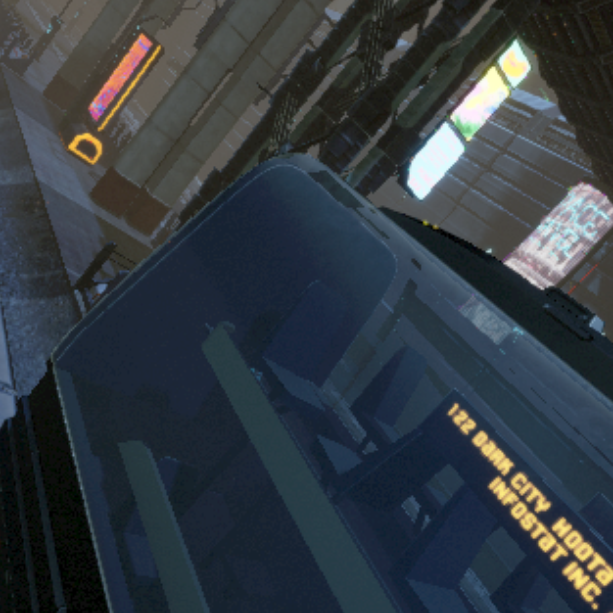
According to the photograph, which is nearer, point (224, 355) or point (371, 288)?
point (224, 355)

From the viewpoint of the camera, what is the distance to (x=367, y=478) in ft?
11.3

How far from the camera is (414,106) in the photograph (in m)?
11.6

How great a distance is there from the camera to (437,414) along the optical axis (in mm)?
2948

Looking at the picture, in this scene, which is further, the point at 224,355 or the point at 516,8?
the point at 516,8

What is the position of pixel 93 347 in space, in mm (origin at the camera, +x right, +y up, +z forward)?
(-1836, -381, 5426)

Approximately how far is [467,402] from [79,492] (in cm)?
282

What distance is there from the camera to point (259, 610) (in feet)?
19.0

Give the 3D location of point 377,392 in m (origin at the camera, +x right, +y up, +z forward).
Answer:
(0.60, -0.76, 5.28)

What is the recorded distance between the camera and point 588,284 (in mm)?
21622

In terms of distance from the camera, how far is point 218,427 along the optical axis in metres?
6.55

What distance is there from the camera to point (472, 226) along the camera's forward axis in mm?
26436

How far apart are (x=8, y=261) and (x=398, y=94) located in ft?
29.7

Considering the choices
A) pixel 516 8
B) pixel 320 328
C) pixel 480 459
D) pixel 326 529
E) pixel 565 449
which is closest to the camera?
pixel 480 459

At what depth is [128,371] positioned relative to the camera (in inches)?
224

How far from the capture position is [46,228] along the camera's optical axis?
15.4m

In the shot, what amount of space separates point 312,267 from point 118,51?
23217mm

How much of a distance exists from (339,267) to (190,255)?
1.50 m

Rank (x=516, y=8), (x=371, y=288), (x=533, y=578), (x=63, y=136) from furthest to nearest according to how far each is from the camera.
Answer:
(x=63, y=136) → (x=516, y=8) → (x=371, y=288) → (x=533, y=578)

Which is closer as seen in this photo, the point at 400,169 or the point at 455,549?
the point at 455,549

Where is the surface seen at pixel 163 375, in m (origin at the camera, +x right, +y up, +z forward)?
(-1.34, -0.67, 5.89)

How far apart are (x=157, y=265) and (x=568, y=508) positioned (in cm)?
386

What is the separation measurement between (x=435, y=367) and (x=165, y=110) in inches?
521
